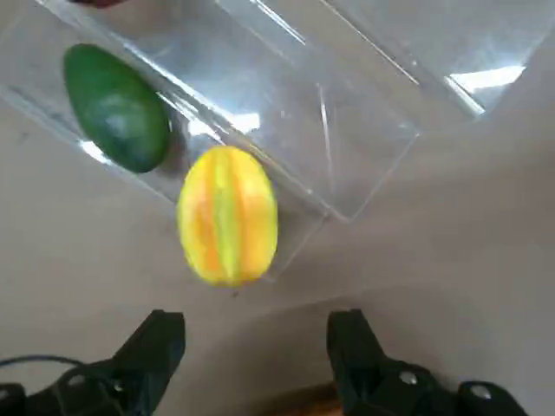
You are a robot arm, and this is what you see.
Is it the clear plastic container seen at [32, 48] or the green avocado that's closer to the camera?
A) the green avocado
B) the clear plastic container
A
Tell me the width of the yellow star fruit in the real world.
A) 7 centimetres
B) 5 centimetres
A
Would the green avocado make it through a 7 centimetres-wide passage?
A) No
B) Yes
B
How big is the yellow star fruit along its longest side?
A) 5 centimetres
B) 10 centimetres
B
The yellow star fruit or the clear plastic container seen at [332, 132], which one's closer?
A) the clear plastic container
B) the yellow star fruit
B
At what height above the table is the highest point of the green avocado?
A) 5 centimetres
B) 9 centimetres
B
